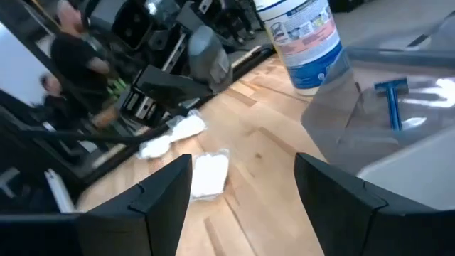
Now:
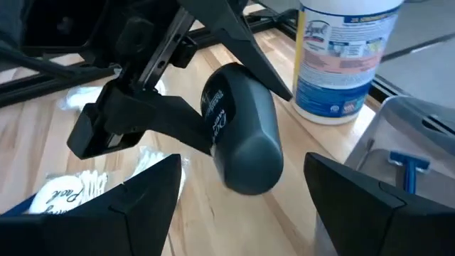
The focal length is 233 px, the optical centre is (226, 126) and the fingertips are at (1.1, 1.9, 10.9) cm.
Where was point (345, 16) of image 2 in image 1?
[286, 13]
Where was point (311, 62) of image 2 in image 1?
[286, 52]
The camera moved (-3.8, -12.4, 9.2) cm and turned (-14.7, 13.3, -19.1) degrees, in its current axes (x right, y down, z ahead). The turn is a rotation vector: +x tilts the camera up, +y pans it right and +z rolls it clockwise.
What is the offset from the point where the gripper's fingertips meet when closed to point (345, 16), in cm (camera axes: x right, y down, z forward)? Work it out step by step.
Match in image 1: (286, 13)
Lens distortion: small
Corrected for the turn = (286, 13) rotated by (14.7, -13.3, 19.1) degrees = (284, -41)
Shift in x = 284 − 345 = -61 px
Pixels from centre = 284 − 226 = 58 px
Depth = (focal length × move right − pixels from centre × move ahead) ÷ shift = (233 × (-3.8) − 58 × 9.2) ÷ (-61) = (-885.4 − 533.6) ÷ (-61) = -1419 ÷ (-61) = 23.3 cm
Right of the camera ≈ 12.1 cm
Down from the camera ≈ -11.1 cm
Offset = (right, down, depth) − fingertips = (12.1, -11.1, 23.3) − (1.1, 1.9, 10.9) = (11.0, -13.0, 12.4) cm
Would the fingertips close on that exact spot? no
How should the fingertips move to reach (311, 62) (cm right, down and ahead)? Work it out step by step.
Match in image 1: (286, 52)
Lens distortion: small
Corrected for the turn = (286, 52) rotated by (14.7, -13.3, 19.1) degrees = (267, 3)
Shift in y = 3 − 62 = -59 px
Pixels from centre = 3 − 126 = -123 px
Depth = (focal length × move down − pixels from centre × move ahead) ÷ shift = (233 × (-12.4) − (-123) × 9.2) ÷ (-59) = (-2889.2 − (-1131.6)) ÷ (-59) = -1757.6 ÷ (-59) = 29.8 cm
Right of the camera = (x − centre x) × depth ÷ focal length = (311 − 226) × 29.8 ÷ 233 = 10.9 cm
Down from the camera = (y − centre y) × depth ÷ focal length = (62 − 126) × 29.8 ÷ 233 = -8.2 cm
Offset = (right, down, depth) − fingertips = (10.9, -8.2, 29.8) − (1.1, 1.9, 10.9) = (9.8, -10.1, 18.9) cm
Would the fingertips close on that exact spot? no
